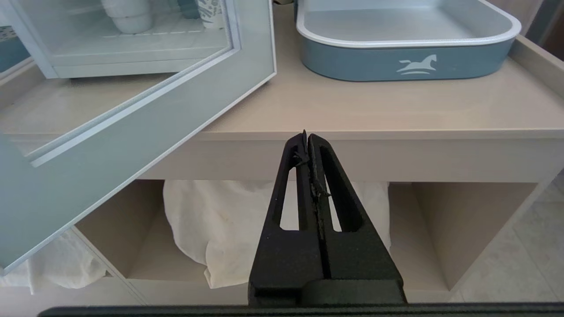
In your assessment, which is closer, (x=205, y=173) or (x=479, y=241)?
(x=205, y=173)

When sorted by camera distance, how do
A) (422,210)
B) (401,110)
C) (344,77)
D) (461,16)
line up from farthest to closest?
1. (422,210)
2. (461,16)
3. (344,77)
4. (401,110)

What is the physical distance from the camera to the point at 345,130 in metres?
0.36

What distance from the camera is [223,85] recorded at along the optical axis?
1.170 feet

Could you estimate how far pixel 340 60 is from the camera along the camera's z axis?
428 millimetres

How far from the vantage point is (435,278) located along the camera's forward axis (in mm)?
700

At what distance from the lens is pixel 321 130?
1.184 feet

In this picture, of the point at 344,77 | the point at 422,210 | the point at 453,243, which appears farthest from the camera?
the point at 422,210

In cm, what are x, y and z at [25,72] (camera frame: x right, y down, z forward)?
(-43.1, -14.6, 47.7)

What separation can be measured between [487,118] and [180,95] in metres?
0.37

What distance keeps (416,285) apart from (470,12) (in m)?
0.61

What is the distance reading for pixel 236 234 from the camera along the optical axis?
0.69 m

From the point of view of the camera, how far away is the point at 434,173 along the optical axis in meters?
0.41

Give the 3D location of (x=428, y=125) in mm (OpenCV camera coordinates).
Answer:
(184, -42, 355)

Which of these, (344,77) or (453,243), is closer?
(344,77)

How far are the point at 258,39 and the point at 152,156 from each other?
8.24 inches

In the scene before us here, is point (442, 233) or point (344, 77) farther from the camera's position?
point (442, 233)

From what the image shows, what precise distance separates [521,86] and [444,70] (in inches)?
4.29

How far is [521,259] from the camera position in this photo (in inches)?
43.13

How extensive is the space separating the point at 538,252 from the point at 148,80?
147.5 cm

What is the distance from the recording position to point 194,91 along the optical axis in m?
0.32

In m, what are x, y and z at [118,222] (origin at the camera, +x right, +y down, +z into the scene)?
(-0.407, 0.157, 0.709)

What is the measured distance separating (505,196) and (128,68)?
2.214 feet
